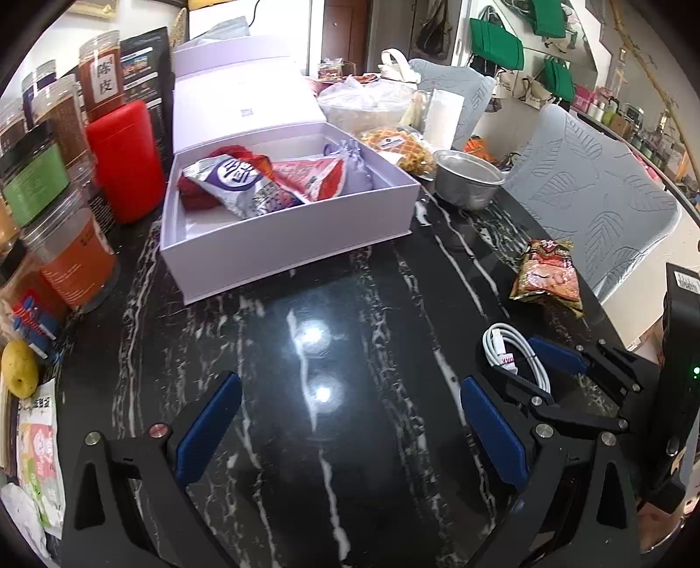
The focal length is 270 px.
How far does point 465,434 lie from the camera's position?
0.478 feet

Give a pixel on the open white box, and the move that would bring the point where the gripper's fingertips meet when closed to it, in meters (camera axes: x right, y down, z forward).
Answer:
(280, 245), offset (-0.052, -0.074, 0.071)

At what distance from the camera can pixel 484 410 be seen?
0.085m

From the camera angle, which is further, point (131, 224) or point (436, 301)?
point (131, 224)

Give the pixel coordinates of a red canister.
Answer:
(127,162)

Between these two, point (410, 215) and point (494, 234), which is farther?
point (494, 234)

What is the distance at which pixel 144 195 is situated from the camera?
0.822ft

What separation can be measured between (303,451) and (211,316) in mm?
120

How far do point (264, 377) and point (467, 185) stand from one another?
28.0cm

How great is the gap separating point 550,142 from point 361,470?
29.25 inches

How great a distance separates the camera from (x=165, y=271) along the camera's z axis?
214mm

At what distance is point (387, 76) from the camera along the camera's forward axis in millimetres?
426

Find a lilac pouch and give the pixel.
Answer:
(350, 173)

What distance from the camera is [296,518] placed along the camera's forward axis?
110mm

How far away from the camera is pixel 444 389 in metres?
0.166

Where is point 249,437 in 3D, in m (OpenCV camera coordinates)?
(-0.060, 0.085, 0.138)

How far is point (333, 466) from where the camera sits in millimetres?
132

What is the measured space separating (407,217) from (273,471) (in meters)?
0.236

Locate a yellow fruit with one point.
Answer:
(20, 369)

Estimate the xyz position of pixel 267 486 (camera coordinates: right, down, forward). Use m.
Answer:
(-0.046, 0.109, 0.120)

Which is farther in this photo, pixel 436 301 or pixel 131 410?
pixel 436 301
